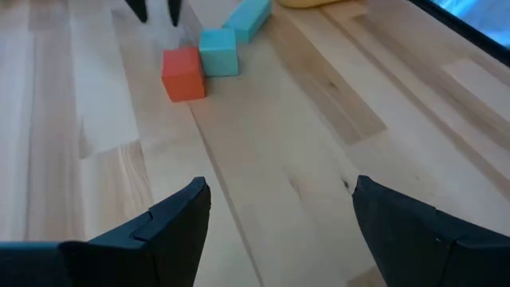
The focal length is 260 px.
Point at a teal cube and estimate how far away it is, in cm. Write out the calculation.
Pixel: (217, 46)
Edge pixels: (218, 29), (218, 76)
Size in pixels = 76 - 29 = 47 px
True size ~ 3.9 cm
Depth = focal length * true size / size in pixels = 260 * 3.9 / 47 = 21.6 cm
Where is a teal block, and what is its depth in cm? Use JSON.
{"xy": [250, 14], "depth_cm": 25.9}
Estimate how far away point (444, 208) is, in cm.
16.2
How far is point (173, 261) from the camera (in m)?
0.07
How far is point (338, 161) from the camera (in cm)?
18.3
